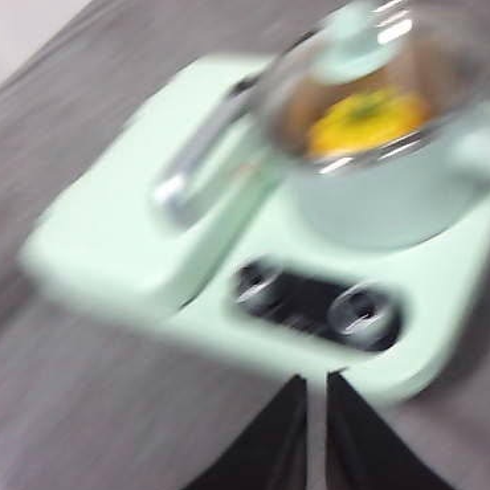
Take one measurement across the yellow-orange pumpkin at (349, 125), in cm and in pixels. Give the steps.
Actual span ≈ 8.5 cm
Endpoints: (309, 136), (423, 105)
Span in pixels = √((423 − 309)² + (136 − 105)²) = 118 px
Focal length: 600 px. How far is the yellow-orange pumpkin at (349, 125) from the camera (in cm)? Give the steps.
Depth = focal length × actual span / span in pixels = 600 × 8.5 / 118 = 43.2 cm
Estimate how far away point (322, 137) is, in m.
0.44
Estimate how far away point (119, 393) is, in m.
0.47
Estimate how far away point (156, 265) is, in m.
0.43
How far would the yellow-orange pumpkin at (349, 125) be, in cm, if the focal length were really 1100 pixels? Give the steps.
Depth = focal length × actual span / span in pixels = 1100 × 8.5 / 118 = 79.2 cm
